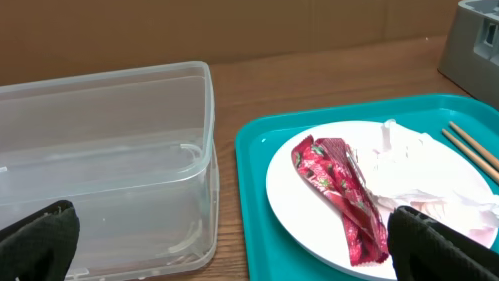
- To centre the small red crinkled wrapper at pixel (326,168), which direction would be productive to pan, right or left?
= right
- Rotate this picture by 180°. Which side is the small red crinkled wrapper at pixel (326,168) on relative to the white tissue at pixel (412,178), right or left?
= right
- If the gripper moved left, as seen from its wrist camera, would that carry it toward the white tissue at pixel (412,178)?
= no
